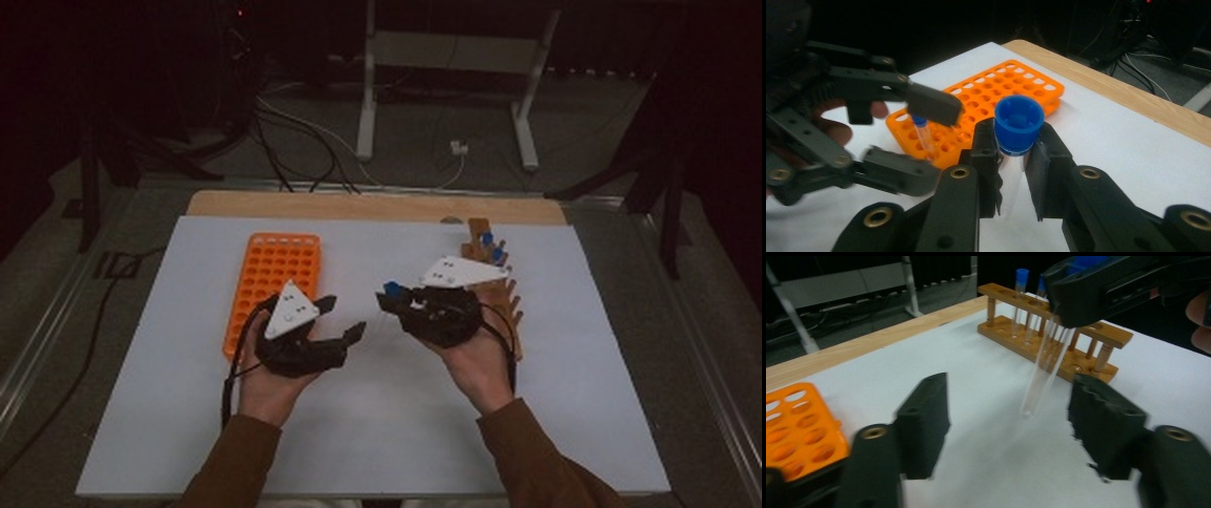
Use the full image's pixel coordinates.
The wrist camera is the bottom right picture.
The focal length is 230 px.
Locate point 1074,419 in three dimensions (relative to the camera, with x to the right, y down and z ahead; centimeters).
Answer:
(3.7, 1.6, 9.6)

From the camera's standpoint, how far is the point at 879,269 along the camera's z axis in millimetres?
1530

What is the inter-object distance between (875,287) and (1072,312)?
180.7 cm

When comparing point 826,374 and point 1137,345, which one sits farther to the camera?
point 1137,345

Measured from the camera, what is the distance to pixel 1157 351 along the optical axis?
414mm

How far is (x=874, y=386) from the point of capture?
312 mm

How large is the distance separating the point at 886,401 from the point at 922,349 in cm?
12.3

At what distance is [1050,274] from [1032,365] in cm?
26.2

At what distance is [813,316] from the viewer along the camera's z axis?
171.5 cm

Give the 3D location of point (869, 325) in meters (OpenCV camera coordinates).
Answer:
(-0.883, -0.420, 1.690)

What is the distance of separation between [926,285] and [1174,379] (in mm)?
2315

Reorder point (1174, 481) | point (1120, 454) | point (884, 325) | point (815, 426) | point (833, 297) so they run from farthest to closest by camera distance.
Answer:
1. point (884, 325)
2. point (833, 297)
3. point (815, 426)
4. point (1120, 454)
5. point (1174, 481)

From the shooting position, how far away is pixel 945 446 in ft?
0.810

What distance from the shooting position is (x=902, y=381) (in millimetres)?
322

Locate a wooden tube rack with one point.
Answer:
[1081,335]

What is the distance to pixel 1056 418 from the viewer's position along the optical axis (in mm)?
283

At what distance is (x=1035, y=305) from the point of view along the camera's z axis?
0.336m

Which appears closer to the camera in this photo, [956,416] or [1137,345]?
[956,416]
